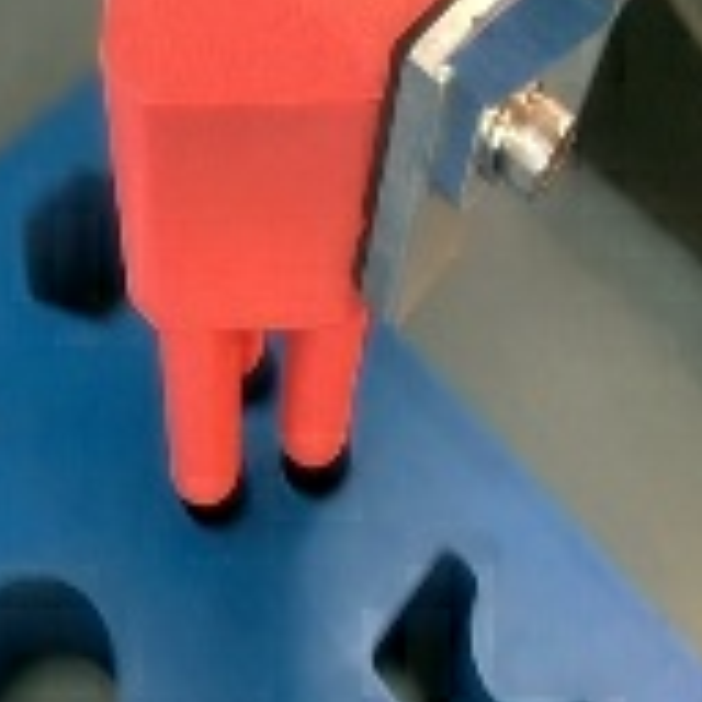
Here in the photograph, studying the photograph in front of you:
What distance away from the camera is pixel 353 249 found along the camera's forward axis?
0.141 m

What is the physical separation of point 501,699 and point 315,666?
43 mm

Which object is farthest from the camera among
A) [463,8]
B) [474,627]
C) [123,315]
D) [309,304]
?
[123,315]

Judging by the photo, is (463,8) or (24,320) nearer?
(463,8)

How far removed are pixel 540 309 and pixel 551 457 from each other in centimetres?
4.4

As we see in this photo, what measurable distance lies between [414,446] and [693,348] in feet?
0.445

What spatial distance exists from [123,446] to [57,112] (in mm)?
92

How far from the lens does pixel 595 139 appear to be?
1.114 ft

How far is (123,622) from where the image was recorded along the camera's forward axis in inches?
7.86

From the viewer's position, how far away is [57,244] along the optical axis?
0.855 feet

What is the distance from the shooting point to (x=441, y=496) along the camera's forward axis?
0.225 meters

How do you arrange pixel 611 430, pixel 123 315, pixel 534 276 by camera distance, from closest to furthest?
pixel 123 315 < pixel 611 430 < pixel 534 276

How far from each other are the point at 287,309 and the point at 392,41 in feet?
0.136

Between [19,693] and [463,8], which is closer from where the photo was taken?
[463,8]

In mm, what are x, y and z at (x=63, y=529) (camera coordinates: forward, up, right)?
(206, -33, -71)

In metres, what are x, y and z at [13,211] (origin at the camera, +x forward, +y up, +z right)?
(0.243, 0.031, -0.100)

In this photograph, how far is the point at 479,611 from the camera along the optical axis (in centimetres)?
21.4

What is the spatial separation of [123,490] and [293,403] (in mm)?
56

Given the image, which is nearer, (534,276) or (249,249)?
(249,249)

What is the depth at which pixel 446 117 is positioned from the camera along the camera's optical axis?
0.387 ft

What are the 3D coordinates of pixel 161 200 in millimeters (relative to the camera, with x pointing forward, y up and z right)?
(128, 17, -29)

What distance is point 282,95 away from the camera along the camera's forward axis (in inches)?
4.69

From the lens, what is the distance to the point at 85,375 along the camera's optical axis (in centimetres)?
22.4
